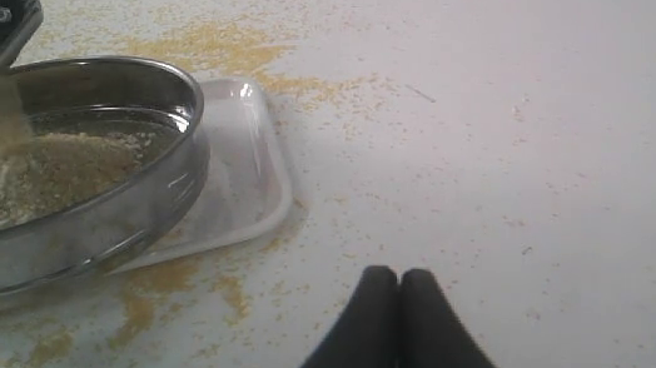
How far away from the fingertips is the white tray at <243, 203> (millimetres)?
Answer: 288
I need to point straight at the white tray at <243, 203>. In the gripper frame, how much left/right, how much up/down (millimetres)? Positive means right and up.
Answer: (-95, -98)
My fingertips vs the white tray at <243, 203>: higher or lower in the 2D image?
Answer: lower
